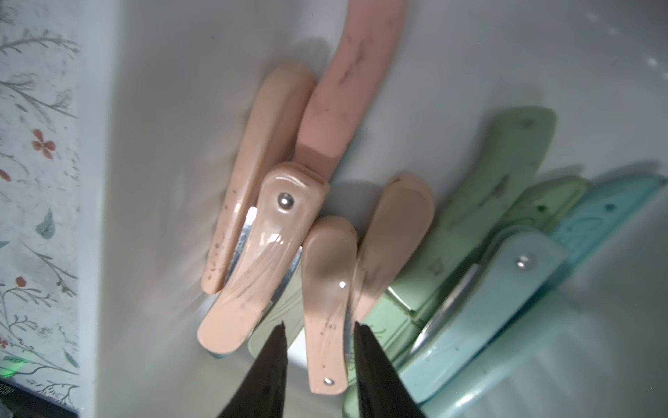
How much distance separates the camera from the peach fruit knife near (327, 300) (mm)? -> I'd say 98 mm.
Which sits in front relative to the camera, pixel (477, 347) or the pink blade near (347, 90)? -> The pink blade near (347, 90), I think.
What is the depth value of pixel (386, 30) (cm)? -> Roughly 6.9 cm from the viewpoint.
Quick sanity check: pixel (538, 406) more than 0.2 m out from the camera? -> no
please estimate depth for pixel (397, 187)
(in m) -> 0.088 m from the camera.
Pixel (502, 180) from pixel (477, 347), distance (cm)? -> They're about 6.8 cm apart.
